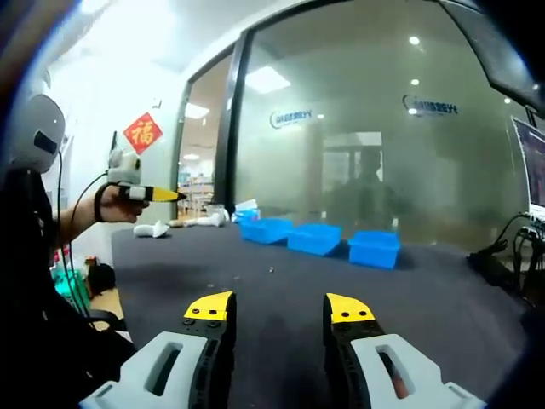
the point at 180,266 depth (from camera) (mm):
314
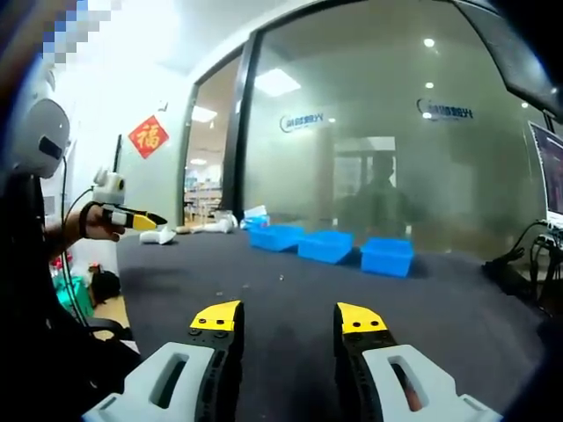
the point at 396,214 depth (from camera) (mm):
586
